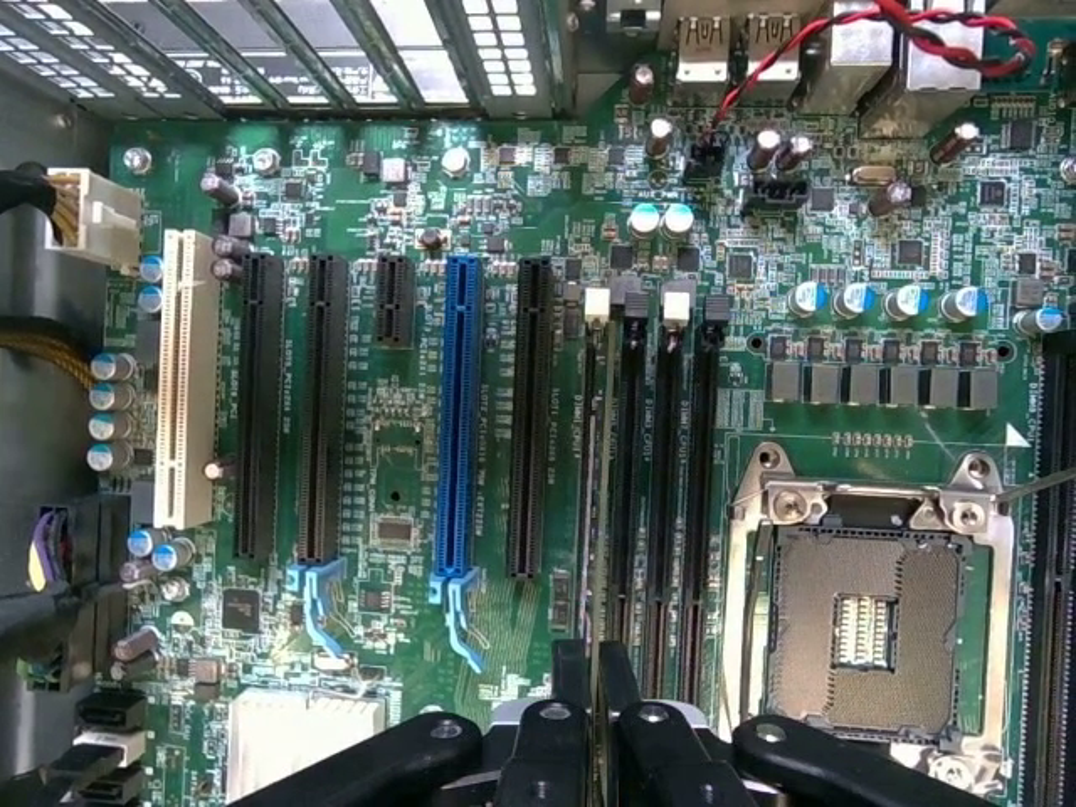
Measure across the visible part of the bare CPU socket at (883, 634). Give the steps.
True size ≈ 5.0 cm
Endpoints: (772, 627), (954, 639)
Size in the image = √((954 − 772)² + (639 − 627)²) = 182 px
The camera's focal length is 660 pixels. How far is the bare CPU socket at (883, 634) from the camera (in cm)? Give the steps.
Depth = focal length × true size ÷ size in the image = 660 × 5.0 ÷ 182 = 18.1 cm
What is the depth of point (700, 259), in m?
0.19
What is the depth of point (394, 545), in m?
0.20
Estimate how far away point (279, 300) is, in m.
0.20
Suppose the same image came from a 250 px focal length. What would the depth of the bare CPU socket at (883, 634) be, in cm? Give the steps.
Depth = focal length × true size ÷ size in the image = 250 × 5.0 ÷ 182 = 6.9 cm
